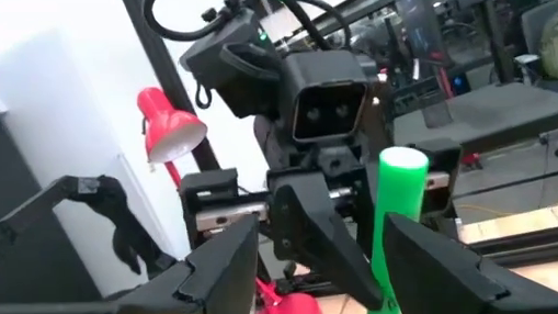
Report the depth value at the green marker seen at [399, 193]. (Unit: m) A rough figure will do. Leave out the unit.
0.14
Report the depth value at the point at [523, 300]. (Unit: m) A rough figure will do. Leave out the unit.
0.06
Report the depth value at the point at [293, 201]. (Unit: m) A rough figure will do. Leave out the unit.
0.20
